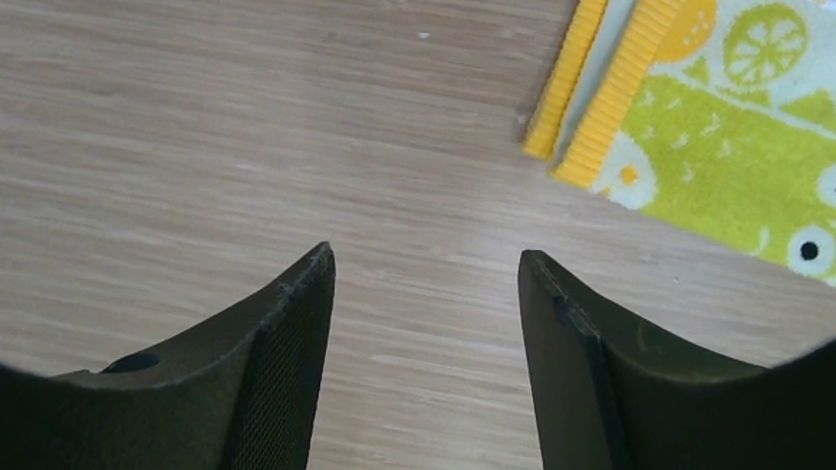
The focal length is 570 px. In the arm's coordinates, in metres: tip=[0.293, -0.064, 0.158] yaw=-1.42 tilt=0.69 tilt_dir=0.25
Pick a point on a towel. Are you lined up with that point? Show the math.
Towel: pixel (740, 118)
Going straight down, the gripper lands at: (456, 171)
Error right in the image ≈ 0.133 m
Error up in the image ≈ 0.029 m
Image right, in the arm's axes = (cos(yaw), sin(yaw)) = (cos(-1.42), sin(-1.42)) = (0.150, -0.989)
Image up, in the arm's axes = (-sin(yaw), cos(yaw)) = (0.989, 0.150)
Move = error right · image right + error up · image up = 0.133 · (0.150, -0.989) + 0.029 · (0.989, 0.150) = (0.049, -0.127) m
Target = tip + move = (0.293, -0.064) + (0.049, -0.127) = (0.342, -0.191) m
Length of the move = √(0.049² + (-0.127)²) = 0.136 m
Lined up (within 0.02 m)? 0.136 ≥ 0.02, so no
